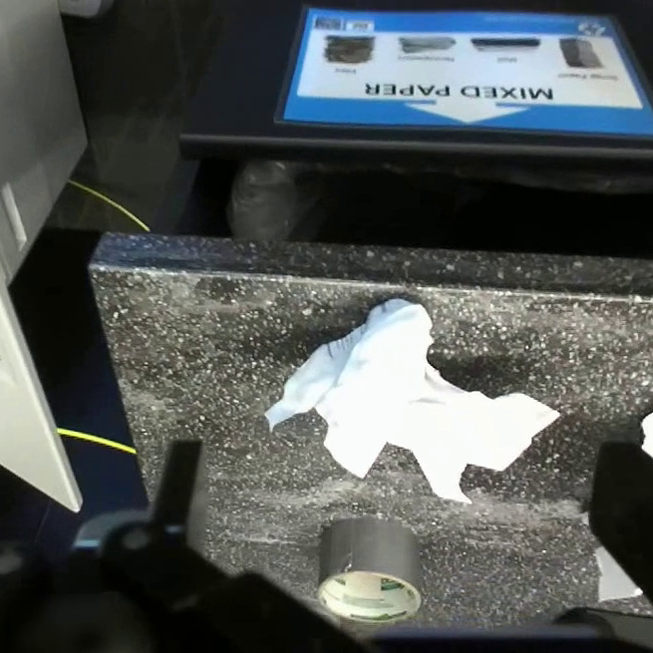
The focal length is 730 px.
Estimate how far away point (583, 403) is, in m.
0.448
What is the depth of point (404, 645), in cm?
9.3
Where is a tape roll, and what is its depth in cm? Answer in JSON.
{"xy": [370, 569], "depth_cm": 57.9}
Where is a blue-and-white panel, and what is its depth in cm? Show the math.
Pixel: (481, 75)
Endpoints: (291, 62), (641, 78)
Apparent size = √((641 - 291)² + (78 - 62)²) = 350 px
Actual size ≈ 28.9 cm
Distance from the camera = focal length · actual size / apparent size = 730 · 28.9 / 350 = 60.3 cm
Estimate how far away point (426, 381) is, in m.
0.412
